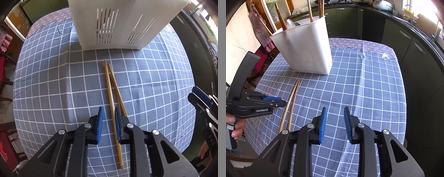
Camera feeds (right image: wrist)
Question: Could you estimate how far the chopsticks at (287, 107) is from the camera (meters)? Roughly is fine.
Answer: Looks like 0.21 meters.

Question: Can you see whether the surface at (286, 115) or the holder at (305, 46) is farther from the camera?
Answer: The surface at (286, 115).

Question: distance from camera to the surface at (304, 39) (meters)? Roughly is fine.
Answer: Around 0.14 meters.

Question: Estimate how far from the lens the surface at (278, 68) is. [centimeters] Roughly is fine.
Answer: Its depth is about 31 centimeters.

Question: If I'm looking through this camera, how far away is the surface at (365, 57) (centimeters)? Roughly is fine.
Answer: The camera is 26 centimeters from the surface at (365, 57).

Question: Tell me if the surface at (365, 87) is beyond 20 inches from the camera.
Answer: No.

